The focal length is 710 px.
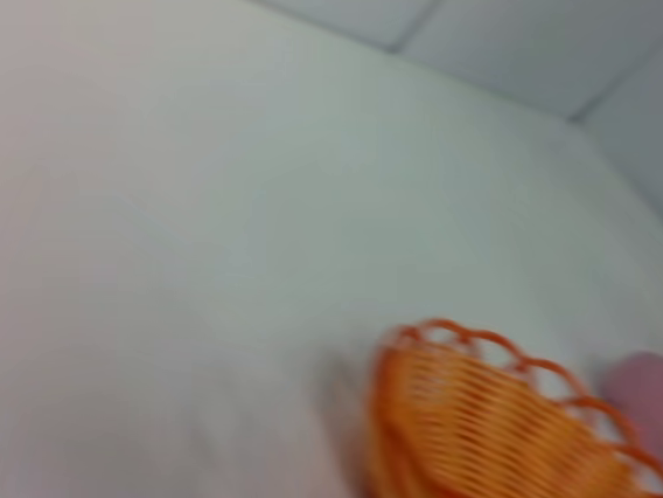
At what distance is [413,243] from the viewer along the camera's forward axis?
38.3cm

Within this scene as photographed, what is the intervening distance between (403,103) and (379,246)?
0.19 meters

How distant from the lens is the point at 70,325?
0.21 meters

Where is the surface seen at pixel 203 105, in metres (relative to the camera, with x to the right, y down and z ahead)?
(-0.061, -0.068, 0.340)

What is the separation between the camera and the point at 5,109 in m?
0.26

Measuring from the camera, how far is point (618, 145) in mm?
801

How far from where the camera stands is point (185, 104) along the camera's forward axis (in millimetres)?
330

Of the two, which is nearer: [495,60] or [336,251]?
[336,251]

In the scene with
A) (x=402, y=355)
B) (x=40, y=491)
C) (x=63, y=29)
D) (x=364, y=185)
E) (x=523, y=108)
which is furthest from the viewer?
(x=523, y=108)

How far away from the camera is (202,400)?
0.22 meters

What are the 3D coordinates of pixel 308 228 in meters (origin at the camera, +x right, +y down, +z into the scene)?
(-0.011, -0.009, 0.327)

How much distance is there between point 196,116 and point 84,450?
18.2cm

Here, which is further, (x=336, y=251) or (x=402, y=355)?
(x=336, y=251)

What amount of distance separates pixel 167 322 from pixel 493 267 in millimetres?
246

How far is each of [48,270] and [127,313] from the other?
27 mm

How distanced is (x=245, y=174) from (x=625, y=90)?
0.61 metres

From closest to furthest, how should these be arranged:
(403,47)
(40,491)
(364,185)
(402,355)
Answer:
(40,491) < (402,355) < (364,185) < (403,47)

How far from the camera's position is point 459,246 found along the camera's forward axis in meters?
0.42

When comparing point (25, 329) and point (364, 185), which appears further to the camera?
point (364, 185)

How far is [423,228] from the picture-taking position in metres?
0.40

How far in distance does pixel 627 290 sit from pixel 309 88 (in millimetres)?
307

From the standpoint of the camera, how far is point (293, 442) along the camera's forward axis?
0.776ft

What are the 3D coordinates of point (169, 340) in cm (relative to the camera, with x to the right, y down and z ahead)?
(-5.3, 3.0, 23.2)
